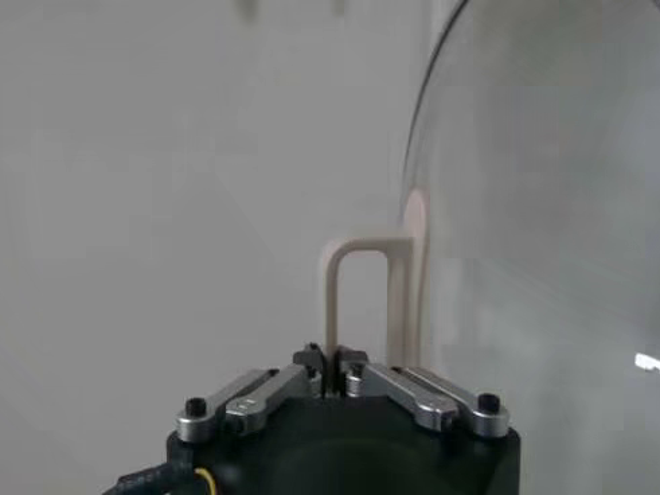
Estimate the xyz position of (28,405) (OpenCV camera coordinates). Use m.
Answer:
(-0.371, 0.194, 0.516)

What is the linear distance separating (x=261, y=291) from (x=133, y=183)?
0.19m

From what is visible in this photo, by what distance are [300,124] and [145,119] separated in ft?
0.58

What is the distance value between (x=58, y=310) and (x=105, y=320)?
0.194 feet

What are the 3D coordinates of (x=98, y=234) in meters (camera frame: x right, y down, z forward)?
(-0.270, -0.015, 0.500)

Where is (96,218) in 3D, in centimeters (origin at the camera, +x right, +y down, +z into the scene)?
(-27.3, -3.4, 49.8)

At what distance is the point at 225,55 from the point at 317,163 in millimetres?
157

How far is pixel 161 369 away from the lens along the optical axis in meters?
0.51

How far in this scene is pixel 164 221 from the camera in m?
0.50

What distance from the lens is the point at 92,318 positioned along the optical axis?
1.664ft

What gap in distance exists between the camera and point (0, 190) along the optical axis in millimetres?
496

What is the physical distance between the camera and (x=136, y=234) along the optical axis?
500 mm

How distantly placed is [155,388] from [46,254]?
0.669ft

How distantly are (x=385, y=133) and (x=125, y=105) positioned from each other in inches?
11.58

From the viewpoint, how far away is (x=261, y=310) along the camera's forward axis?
0.51 meters

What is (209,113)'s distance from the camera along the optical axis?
1.602 ft

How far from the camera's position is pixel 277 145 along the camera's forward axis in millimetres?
490

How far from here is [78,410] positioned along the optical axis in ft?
1.70
